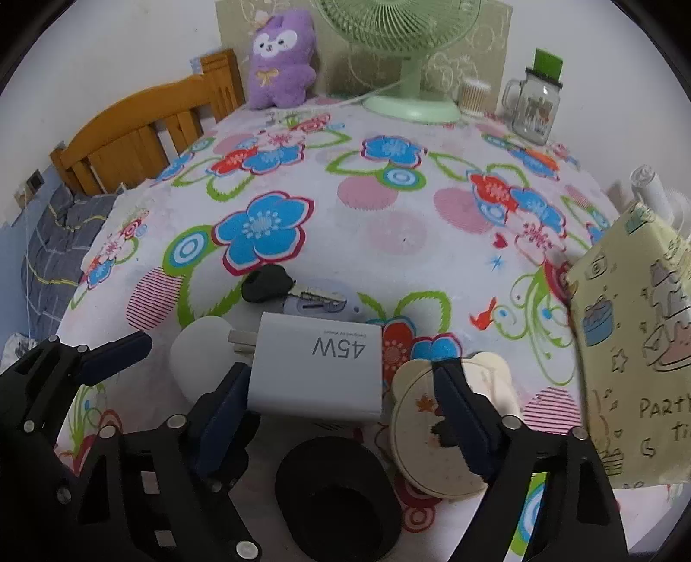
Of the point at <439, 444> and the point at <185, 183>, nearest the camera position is the point at <439, 444>.
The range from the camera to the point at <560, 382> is 12 cm.
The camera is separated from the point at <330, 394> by 10 cm.
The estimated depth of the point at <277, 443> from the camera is 12 cm.
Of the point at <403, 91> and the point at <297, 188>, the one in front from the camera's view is the point at <297, 188>.
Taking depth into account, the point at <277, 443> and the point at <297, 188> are 21 cm apart.
